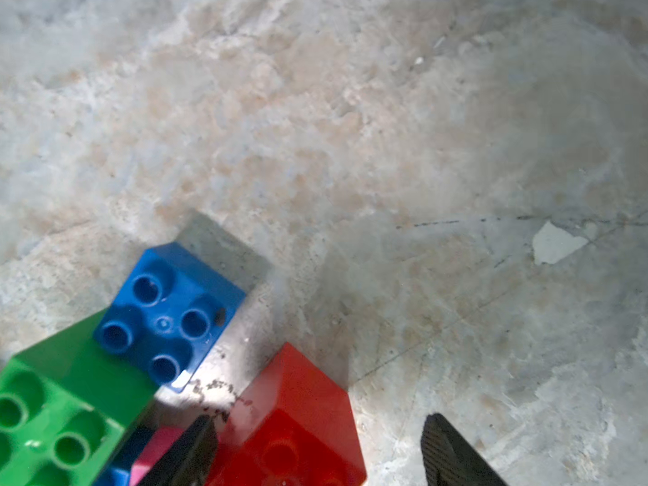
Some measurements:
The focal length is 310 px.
Find which of the green brick near <66, 401> and the red lego brick near <287, 471> is closer to the robot's fingertips.

The red lego brick.

